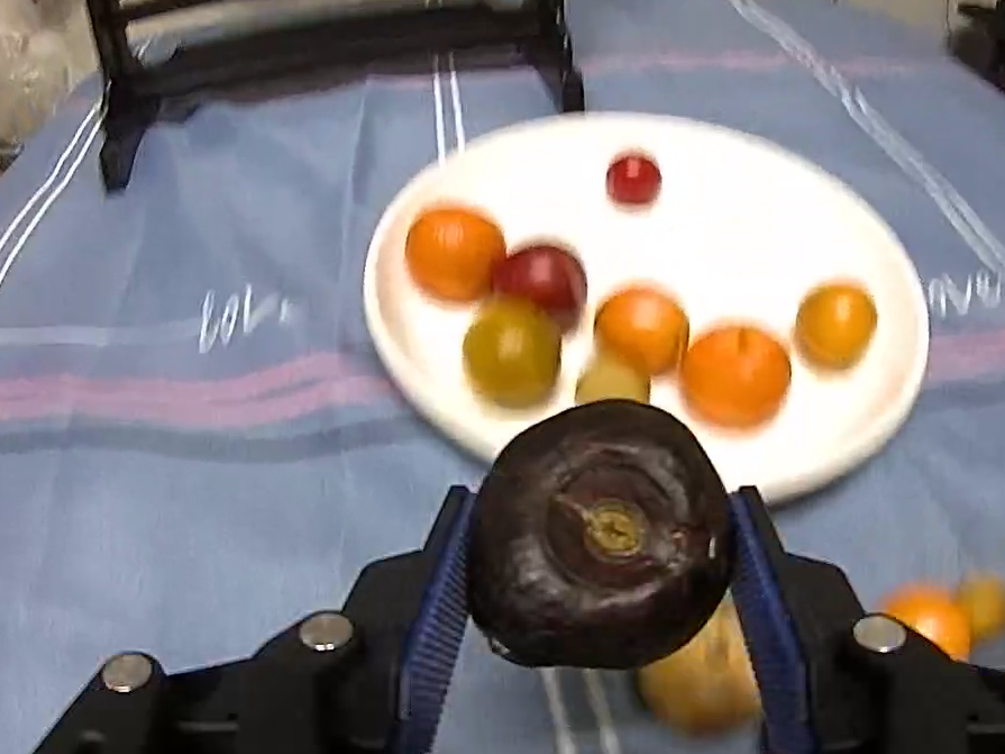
From the orange at <733, 370> to the white plate at <746, 228>: what is the 3D move in camera-relative left/right, up/down and forward/back?
[A] 1 inch left, then 3 inches up, then 5 inches forward
[B] 1 inch right, then 3 inches up, then 5 inches forward
[C] 1 inch right, then 3 inches down, then 5 inches forward
[D] 1 inch left, then 3 inches down, then 5 inches forward
[B] 1 inch right, then 3 inches up, then 5 inches forward
The gripper's maximum opening is 3 inches. Is the orange at <733, 370> too wide to go between the fingers?
[A] Yes
[B] No
[B] No
